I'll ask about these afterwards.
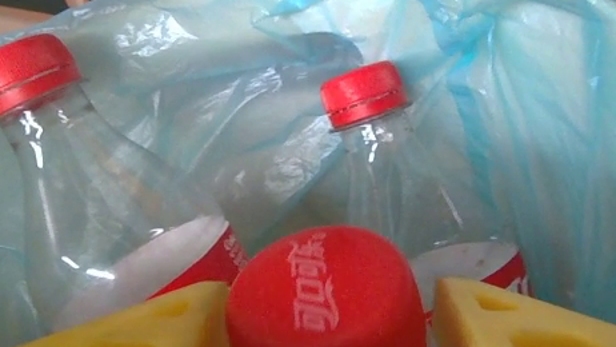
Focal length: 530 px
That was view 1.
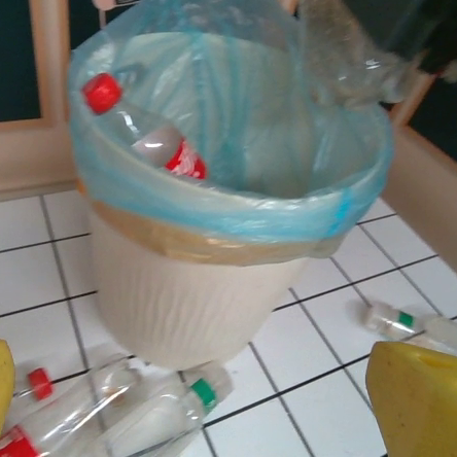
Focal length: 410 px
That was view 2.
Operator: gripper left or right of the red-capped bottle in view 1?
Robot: left
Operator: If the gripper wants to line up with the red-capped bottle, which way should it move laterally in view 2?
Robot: left
